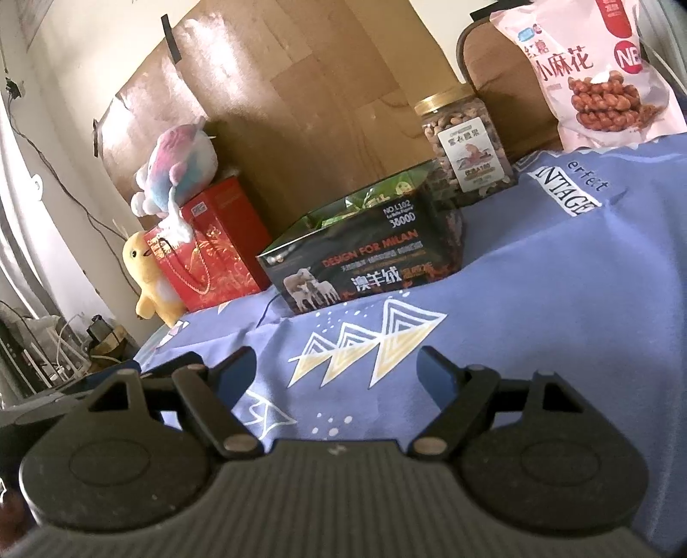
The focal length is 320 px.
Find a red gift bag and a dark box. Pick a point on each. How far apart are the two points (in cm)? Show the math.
Red gift bag: at (213, 270), depth ≈ 53.2 cm
Dark box: at (385, 237), depth ≈ 27.0 cm
Gap in the image plane ≈ 25.5 cm
Depth gap = 53.2 − 27.0 = 26.2 cm
Total distance = √(gap in the image plane² + depth gap²) = √(25.5² + 26.2²) = 36.6 cm
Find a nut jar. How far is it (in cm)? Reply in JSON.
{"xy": [461, 134], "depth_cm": 35.2}
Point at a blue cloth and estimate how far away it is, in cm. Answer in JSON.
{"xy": [583, 297], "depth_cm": 15.8}
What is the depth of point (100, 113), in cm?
54.7
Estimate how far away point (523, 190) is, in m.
0.322
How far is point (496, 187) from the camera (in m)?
0.366
